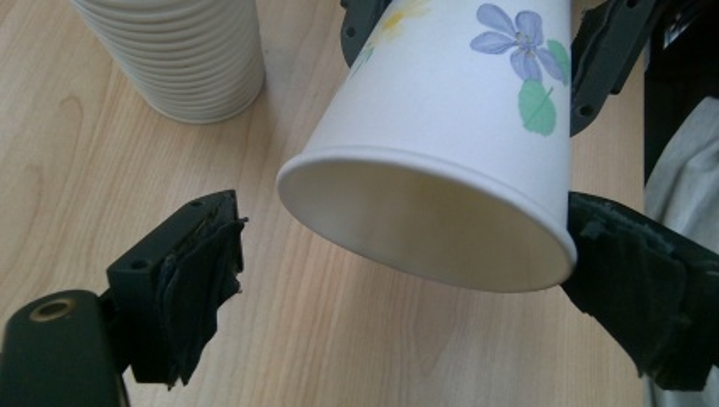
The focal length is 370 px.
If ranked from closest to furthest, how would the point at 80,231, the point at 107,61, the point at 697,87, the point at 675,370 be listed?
the point at 675,370, the point at 80,231, the point at 107,61, the point at 697,87

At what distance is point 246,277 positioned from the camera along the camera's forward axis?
19.0 cm

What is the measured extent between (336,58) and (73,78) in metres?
0.150

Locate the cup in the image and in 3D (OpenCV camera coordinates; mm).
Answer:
(441, 134), at (14, -12, 63)

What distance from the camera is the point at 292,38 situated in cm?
23.2

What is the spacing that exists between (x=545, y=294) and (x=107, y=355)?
0.707ft

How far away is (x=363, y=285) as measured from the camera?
0.649ft

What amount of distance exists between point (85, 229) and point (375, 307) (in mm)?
154

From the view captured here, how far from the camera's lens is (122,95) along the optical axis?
207 mm

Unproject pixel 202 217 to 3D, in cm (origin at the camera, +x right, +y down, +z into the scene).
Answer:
(-3.5, 0.3, 8.2)

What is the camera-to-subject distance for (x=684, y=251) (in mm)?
63

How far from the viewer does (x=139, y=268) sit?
6.6 centimetres

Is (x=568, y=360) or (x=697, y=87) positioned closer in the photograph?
(x=568, y=360)

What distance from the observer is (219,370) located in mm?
177

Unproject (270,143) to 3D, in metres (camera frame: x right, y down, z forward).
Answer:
(-0.051, -0.035, 0.212)

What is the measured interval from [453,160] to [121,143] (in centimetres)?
20.3

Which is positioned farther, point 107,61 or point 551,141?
point 107,61

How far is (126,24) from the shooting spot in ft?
0.448
